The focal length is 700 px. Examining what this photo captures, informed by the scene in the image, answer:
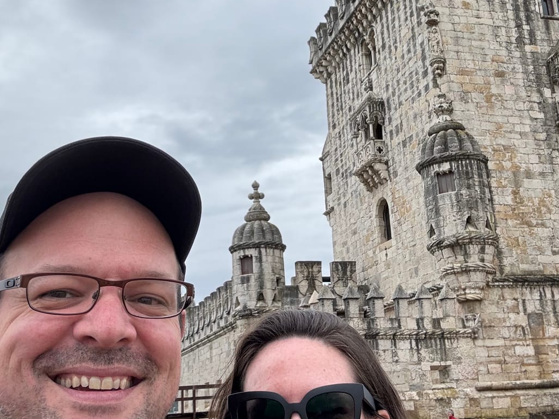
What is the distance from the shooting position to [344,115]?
23.5 meters

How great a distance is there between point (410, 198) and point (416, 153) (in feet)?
4.07

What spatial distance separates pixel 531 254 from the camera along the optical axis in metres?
17.2

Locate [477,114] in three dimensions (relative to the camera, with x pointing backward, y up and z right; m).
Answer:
(-17.87, 2.45, 5.10)

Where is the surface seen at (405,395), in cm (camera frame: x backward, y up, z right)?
(-1538, -403, 274)

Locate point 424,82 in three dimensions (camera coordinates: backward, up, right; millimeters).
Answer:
(-18343, 3363, 3845)

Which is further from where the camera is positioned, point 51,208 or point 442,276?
point 442,276

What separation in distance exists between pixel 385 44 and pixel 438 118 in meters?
3.85

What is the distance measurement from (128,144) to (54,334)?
60 centimetres

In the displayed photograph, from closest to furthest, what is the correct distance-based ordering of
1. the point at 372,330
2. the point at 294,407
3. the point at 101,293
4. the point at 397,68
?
the point at 101,293
the point at 294,407
the point at 372,330
the point at 397,68

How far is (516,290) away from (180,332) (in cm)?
1580

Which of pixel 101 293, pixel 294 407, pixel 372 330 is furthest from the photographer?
pixel 372 330

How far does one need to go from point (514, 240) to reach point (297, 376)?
610 inches

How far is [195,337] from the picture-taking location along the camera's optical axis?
2719cm

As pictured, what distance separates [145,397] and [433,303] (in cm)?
1498

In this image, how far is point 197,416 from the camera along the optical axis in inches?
733

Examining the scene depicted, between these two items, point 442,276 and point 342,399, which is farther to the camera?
point 442,276

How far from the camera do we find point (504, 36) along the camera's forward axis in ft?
61.1

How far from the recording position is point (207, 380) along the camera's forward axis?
25132 millimetres

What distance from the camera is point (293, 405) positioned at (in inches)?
106

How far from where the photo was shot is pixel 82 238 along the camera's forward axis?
2.14 meters

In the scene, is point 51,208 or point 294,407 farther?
point 294,407

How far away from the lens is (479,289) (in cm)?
1620
